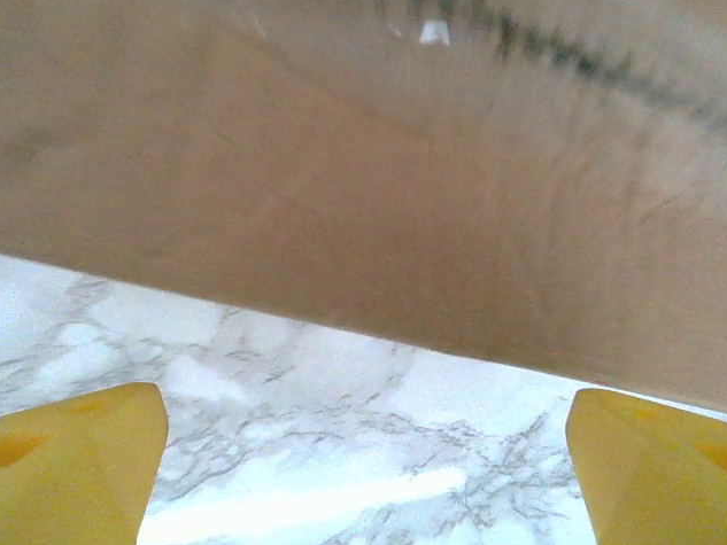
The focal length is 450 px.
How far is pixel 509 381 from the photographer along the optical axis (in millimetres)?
274

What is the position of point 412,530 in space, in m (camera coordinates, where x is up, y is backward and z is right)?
(-0.144, -0.250, 0.028)

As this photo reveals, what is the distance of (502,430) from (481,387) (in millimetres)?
30

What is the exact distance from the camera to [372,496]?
0.803ft

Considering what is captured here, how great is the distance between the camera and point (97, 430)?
0.241ft

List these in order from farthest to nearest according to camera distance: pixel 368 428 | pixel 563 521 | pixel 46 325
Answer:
1. pixel 563 521
2. pixel 368 428
3. pixel 46 325

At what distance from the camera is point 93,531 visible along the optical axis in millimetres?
73

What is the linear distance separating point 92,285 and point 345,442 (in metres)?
0.150

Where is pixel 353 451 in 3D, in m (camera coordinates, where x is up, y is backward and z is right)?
(-0.097, -0.243, -0.006)

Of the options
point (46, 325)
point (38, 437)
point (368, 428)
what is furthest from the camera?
point (368, 428)

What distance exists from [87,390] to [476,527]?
0.222 metres

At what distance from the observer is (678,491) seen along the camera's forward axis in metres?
0.063

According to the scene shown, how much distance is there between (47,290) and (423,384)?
7.74 inches

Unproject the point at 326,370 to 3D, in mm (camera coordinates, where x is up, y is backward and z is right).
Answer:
(-53, -243, -20)

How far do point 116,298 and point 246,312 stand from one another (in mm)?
62

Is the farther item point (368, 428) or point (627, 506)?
point (368, 428)

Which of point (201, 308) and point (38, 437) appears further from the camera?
point (201, 308)

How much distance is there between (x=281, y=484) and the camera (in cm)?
23.2

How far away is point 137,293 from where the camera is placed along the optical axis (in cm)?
21.8

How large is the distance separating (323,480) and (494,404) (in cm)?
10.9

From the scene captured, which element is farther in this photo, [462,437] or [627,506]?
[462,437]

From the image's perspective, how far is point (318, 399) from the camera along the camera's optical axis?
0.789 ft

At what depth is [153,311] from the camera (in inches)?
8.68
